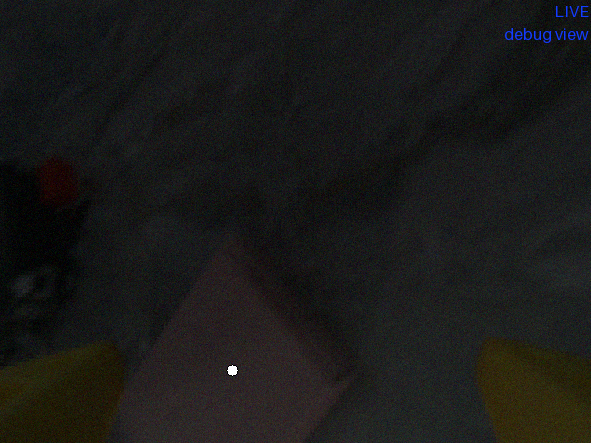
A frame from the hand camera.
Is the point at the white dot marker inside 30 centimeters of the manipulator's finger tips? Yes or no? Yes
